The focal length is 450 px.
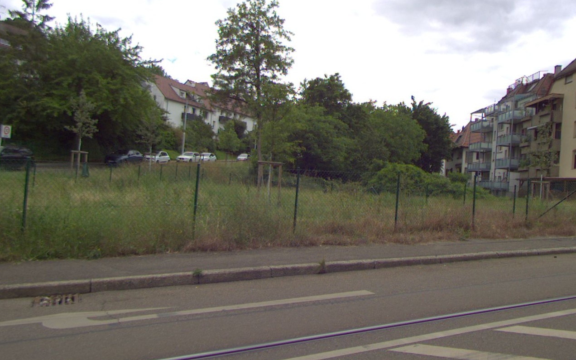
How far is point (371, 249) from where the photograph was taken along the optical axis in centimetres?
855

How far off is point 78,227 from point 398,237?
6537 mm

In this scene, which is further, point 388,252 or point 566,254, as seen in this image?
point 566,254

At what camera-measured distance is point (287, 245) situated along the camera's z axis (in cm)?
864

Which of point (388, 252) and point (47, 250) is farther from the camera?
point (388, 252)

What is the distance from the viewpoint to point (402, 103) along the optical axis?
73.1 m

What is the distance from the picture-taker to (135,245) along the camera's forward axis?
7.99m

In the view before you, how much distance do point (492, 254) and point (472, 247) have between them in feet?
1.26

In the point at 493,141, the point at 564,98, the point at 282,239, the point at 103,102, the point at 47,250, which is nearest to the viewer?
the point at 47,250

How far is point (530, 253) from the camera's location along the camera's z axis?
30.0 ft

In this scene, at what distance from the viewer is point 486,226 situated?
1135 cm

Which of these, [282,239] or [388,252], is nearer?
[388,252]

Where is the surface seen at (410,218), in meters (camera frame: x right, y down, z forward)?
(3.09, 0.91, 11.14)

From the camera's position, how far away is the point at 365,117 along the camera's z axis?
61488 mm

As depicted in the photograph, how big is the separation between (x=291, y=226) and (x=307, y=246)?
2.98ft

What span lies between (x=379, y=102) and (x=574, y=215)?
53054mm

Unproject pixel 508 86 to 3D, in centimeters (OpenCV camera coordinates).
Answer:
(3218, -1317, 6405)

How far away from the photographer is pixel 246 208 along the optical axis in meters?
9.22

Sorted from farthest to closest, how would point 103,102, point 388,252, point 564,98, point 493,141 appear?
point 493,141, point 564,98, point 103,102, point 388,252

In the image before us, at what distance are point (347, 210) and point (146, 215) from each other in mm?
4619

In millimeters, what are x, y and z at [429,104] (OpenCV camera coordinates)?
(23282, -11908, 72619)

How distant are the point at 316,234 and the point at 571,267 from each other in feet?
15.1

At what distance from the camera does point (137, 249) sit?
789 centimetres
